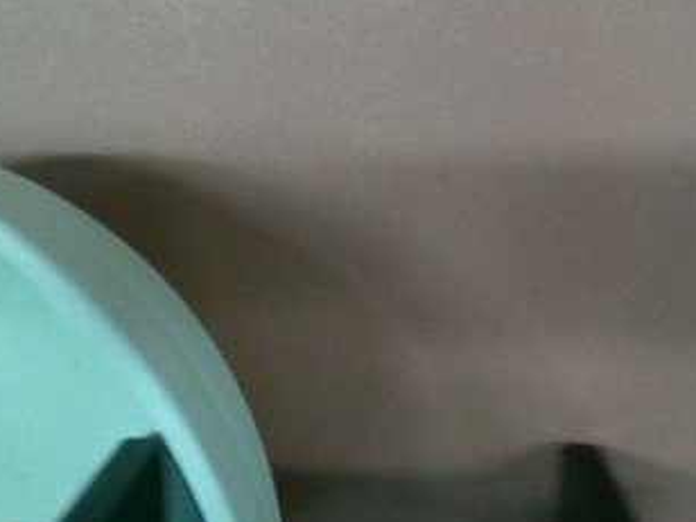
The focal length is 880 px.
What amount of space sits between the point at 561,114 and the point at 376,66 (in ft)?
0.101

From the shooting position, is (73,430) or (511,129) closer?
(511,129)

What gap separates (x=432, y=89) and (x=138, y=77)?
0.163 feet

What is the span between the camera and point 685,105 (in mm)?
131

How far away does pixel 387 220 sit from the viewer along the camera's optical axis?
0.145 meters

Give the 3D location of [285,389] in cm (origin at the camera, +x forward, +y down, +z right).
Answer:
(15.6, 2.2, -1.0)

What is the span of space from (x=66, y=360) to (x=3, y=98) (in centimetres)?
4.7

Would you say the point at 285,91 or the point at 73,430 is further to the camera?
the point at 73,430

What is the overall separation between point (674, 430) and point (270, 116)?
85 millimetres

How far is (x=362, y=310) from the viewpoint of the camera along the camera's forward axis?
0.492ft

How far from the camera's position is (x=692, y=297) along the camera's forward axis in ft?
0.453

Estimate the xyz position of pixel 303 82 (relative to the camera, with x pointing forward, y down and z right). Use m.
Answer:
(0.143, -0.029, -0.007)

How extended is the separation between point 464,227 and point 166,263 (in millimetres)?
52

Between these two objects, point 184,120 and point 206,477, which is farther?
point 184,120

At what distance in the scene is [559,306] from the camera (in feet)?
0.469

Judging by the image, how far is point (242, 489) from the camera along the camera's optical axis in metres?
0.114

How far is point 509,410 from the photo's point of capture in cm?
14.9

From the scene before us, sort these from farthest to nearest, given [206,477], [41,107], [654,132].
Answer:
[41,107], [654,132], [206,477]

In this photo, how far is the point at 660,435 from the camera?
0.475 ft

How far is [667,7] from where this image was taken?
0.128 metres

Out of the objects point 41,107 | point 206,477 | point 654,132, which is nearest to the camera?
point 206,477

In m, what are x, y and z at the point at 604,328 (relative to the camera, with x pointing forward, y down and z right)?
(0.142, 0.011, 0.042)

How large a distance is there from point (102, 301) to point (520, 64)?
72 millimetres
